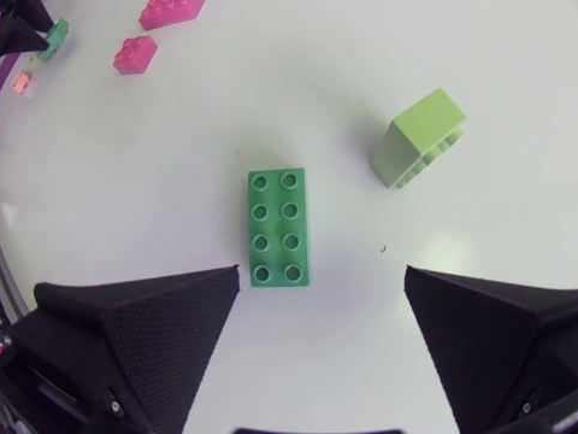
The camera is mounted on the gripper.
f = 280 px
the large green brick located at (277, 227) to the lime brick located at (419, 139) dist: 82 millimetres
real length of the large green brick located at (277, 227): 61 millimetres
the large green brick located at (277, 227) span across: 31 millimetres
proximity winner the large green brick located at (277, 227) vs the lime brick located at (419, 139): The lime brick
